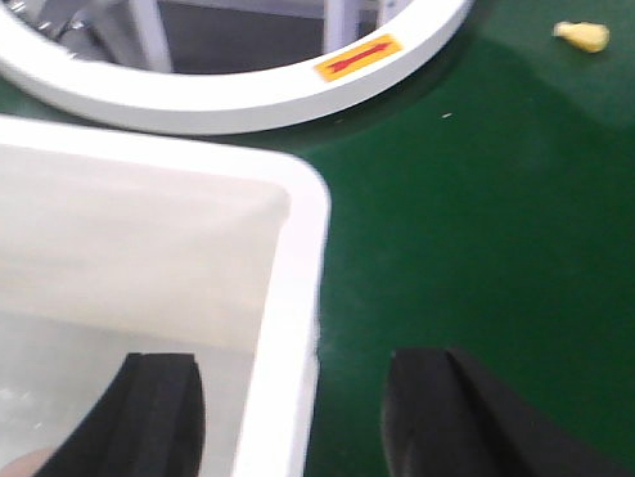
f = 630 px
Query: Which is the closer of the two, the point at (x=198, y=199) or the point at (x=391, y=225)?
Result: The point at (x=198, y=199).
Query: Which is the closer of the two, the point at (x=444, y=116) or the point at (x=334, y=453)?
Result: The point at (x=334, y=453).
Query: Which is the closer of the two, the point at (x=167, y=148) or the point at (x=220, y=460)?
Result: The point at (x=167, y=148).
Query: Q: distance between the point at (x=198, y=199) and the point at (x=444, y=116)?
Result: 354 millimetres.
